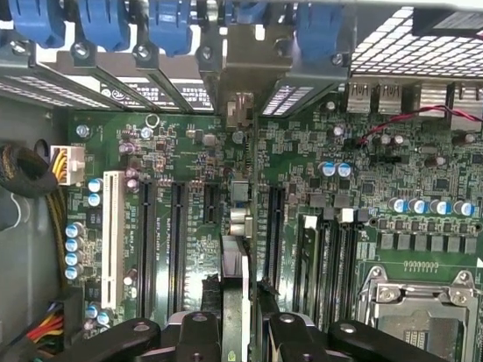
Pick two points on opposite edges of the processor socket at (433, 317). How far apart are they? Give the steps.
Real span ~ 7.7 cm
Endpoints: (357, 312), (476, 320)
Apparent span = sqrt((476 - 357)**2 + (320 - 312)**2) = 119 px
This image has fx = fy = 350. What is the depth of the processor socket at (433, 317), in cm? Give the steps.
Distance from the camera = focal length * real span / apparent span = 350 * 7.7 / 119 = 22.6 cm
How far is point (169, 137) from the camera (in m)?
0.22
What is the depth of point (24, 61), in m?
0.11
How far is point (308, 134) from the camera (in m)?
0.22
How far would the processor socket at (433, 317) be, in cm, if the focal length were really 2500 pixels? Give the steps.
Distance from the camera = focal length * real span / apparent span = 2500 * 7.7 / 119 = 161.8 cm
